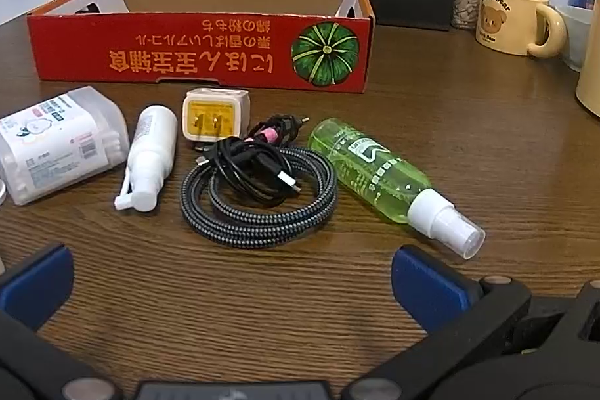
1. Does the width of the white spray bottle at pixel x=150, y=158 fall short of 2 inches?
yes
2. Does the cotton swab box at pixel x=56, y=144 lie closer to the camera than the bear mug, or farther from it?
closer
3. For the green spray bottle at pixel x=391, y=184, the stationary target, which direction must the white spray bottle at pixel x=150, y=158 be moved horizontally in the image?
right
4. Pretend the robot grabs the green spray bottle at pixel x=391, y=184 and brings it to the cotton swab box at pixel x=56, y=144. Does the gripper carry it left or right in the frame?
left
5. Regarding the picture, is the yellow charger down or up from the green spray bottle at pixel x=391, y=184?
up
